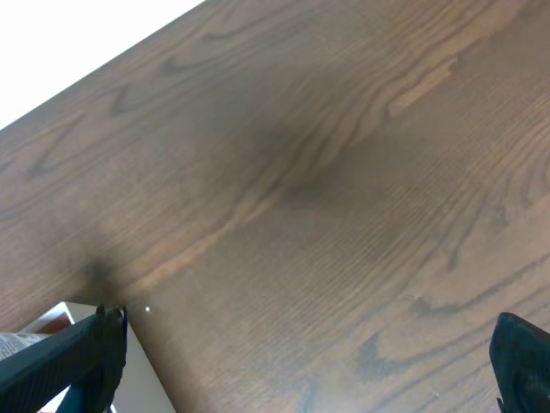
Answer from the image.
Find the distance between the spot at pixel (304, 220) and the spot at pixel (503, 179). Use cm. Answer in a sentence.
From the spot at pixel (304, 220) to the spot at pixel (503, 179) it is 22.7 cm.
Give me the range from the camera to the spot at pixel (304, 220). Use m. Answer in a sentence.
In this image, the depth of the spot at pixel (304, 220) is roughly 0.423 m.
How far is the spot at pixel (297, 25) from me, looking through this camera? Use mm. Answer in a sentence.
Along the camera's viewing axis, the spot at pixel (297, 25) is 529 mm out.
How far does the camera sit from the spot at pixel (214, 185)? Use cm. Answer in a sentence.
The distance between the lens and the spot at pixel (214, 185) is 46.2 cm.
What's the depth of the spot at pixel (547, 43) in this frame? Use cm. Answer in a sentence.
Measured from the camera, the spot at pixel (547, 43) is 43.8 cm away.
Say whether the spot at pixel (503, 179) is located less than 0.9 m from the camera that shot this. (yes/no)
Yes
